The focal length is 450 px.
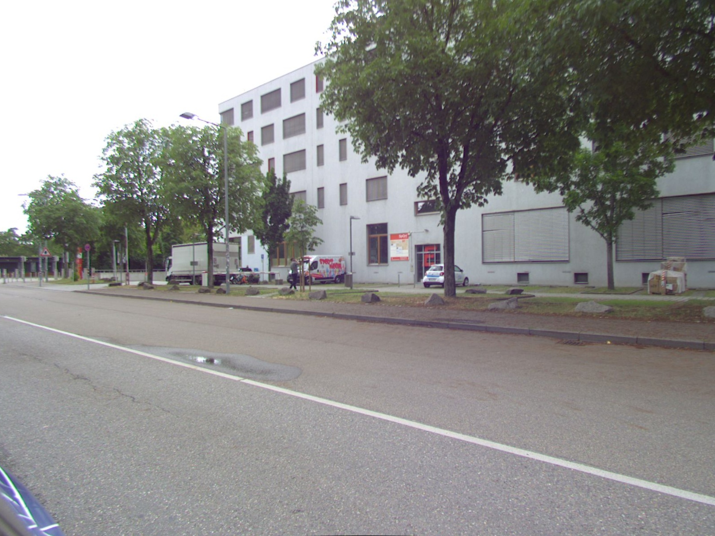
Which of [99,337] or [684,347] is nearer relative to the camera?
[684,347]

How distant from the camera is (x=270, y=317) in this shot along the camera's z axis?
1392cm

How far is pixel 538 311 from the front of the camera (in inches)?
476

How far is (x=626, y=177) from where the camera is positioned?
20.5 m

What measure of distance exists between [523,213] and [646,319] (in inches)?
793

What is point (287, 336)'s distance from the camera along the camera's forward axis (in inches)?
398

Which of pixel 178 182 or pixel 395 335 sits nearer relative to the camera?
pixel 395 335

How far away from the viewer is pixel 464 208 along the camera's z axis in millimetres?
16271

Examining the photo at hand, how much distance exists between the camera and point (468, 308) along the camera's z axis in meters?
13.4

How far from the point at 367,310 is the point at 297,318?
7.33 ft

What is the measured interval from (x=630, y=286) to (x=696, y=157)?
24.1ft

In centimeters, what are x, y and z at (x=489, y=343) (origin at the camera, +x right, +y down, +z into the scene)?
(258, 143, 862)

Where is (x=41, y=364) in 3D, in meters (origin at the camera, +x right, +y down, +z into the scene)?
(-5.28, 1.57, 7.57)

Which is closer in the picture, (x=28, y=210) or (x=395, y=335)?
(x=395, y=335)

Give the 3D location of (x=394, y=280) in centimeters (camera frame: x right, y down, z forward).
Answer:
(302, 100, 3629)

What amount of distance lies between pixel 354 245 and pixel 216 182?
15974 millimetres

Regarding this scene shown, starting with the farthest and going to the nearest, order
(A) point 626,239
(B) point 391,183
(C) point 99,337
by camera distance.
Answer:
(B) point 391,183 > (A) point 626,239 > (C) point 99,337

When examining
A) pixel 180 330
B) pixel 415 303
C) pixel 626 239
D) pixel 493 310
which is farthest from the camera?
pixel 626 239

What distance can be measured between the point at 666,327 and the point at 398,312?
6.69 metres

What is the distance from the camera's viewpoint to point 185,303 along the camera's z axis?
64.3 feet

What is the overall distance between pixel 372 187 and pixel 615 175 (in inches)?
814

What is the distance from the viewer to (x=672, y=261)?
74.4 feet

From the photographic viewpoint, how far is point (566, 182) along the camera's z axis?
2403 centimetres
